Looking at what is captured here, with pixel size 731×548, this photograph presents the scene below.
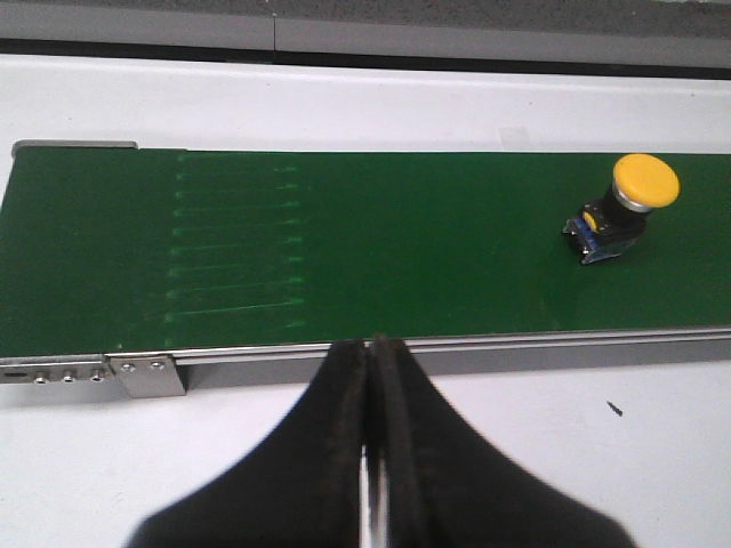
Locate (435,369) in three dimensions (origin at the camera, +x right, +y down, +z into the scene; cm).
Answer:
(5.0, 8.7, 40.4)

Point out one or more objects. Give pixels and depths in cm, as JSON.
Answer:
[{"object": "yellow button", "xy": [633, 195], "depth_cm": 33.4}]

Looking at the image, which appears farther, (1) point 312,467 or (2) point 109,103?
(2) point 109,103

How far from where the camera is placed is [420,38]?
0.534 m

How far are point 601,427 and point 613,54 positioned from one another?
38.1 centimetres

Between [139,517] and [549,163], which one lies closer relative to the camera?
[139,517]

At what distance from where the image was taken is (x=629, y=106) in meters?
0.572

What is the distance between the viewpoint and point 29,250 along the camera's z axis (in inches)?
13.17

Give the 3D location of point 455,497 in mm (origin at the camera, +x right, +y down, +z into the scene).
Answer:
(10, 28, 63)

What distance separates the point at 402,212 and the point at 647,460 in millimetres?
239

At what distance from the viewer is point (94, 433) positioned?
0.351m

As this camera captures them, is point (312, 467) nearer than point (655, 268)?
Yes

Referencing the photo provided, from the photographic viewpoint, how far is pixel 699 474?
38.7cm

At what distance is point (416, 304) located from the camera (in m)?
0.350

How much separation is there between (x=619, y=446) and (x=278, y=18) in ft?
1.443

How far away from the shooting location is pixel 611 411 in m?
0.404

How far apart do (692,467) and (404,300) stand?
0.776ft

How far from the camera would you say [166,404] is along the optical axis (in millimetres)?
366
